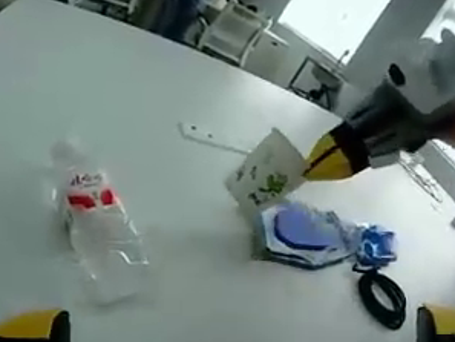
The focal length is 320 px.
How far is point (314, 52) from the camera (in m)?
3.605
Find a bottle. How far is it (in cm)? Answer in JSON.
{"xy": [106, 243], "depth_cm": 24.4}
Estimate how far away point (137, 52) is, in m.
0.747
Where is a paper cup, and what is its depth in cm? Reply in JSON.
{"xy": [270, 174], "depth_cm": 32.4}
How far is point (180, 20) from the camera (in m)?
2.753
